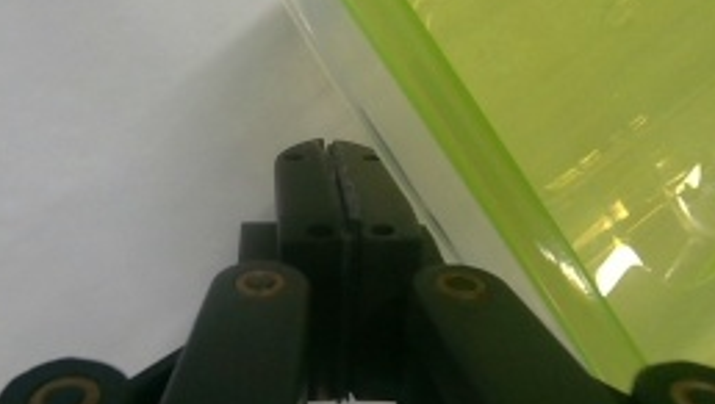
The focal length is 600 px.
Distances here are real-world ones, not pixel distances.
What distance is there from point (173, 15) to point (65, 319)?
61 mm

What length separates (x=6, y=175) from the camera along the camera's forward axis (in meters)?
0.103

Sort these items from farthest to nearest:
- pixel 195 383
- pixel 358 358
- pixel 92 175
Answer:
pixel 92 175 → pixel 358 358 → pixel 195 383

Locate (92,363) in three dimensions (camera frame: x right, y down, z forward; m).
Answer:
(-0.029, 0.018, 0.062)

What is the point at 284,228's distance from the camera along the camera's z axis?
0.283 ft

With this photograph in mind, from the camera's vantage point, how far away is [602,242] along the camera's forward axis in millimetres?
125

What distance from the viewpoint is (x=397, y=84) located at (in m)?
0.108

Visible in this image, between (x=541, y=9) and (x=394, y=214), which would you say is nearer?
(x=394, y=214)

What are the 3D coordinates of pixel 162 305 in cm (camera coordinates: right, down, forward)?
(-3.7, 1.9, 10.9)

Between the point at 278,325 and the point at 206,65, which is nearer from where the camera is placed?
the point at 278,325

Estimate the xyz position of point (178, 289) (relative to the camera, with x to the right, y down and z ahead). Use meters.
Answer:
(-0.034, 0.016, 0.110)

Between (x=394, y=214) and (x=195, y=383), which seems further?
(x=394, y=214)

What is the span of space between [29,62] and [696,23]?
14.5 centimetres

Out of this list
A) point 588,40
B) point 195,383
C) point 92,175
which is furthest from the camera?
point 588,40

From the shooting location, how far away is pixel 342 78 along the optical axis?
4.24 inches

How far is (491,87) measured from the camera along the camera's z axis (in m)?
0.118

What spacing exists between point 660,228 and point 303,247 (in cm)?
8.3

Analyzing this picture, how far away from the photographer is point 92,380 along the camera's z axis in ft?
0.197

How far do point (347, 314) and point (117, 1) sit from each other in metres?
0.074

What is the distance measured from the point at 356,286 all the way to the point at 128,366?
5.1 cm

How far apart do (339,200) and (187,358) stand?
37 mm

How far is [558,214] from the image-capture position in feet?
0.397

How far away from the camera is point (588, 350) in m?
0.123
